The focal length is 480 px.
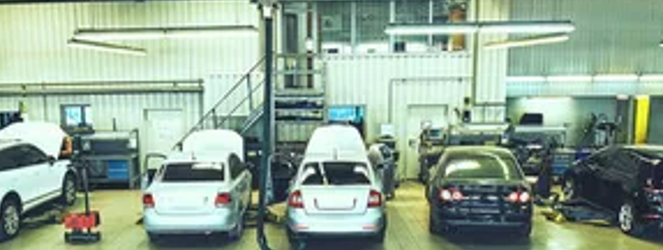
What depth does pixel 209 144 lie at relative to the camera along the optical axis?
29.3 feet

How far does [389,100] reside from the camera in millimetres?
11301

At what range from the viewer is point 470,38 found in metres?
11.7

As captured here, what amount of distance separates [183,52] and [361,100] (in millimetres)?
4471

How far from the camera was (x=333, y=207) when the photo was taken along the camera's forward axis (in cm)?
630

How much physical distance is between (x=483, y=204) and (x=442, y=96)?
483 cm

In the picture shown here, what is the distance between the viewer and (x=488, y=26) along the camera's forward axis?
8.34 meters

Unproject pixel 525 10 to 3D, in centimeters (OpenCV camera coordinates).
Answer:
(480, -296, 1270)

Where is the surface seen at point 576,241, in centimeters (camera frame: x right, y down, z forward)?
(337, 161, 743)

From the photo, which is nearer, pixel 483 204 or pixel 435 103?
pixel 483 204

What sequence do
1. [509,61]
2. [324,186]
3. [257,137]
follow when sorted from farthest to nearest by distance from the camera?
[509,61] → [257,137] → [324,186]

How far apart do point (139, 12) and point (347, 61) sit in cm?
520

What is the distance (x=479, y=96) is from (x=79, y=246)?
29.8 ft

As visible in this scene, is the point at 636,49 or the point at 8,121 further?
the point at 636,49

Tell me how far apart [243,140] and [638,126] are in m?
10.0

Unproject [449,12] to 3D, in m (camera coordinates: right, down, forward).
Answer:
(2.84, -2.86, 12.31)

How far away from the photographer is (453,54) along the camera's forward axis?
1119cm

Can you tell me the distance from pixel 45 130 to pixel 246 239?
539 cm

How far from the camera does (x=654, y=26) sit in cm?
1320

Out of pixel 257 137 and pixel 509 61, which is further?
pixel 509 61

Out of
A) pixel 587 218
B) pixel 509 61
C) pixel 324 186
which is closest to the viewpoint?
pixel 324 186

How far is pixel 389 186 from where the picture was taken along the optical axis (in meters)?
9.51

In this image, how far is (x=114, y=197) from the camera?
9588mm
